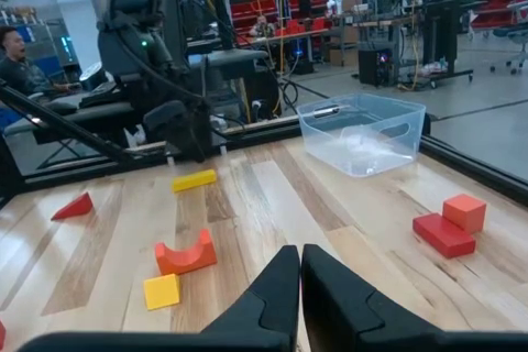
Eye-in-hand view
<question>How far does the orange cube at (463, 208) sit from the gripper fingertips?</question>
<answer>Around 325 mm, I'd say.</answer>
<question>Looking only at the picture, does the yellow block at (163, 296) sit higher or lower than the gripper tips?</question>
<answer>In the picture, the yellow block at (163, 296) appears lower than the gripper tips.</answer>
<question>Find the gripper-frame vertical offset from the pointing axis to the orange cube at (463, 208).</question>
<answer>The gripper's vertical error to the orange cube at (463, 208), expressed in its own frame, is 81 mm down.</answer>
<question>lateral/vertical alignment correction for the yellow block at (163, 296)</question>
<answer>Move the gripper 112 mm to the left and 154 mm down.</answer>
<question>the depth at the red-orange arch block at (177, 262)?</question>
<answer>Depth: 384 mm.</answer>
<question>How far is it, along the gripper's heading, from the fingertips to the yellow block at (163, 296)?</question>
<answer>Something like 196 mm.</answer>
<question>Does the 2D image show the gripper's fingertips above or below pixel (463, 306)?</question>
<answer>The gripper's fingertips appear above pixel (463, 306) in the 2D image.</answer>
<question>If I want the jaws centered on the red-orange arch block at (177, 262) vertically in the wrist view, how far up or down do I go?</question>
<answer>142 mm down.</answer>
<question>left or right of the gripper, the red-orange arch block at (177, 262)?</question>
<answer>For the red-orange arch block at (177, 262), it's left.</answer>
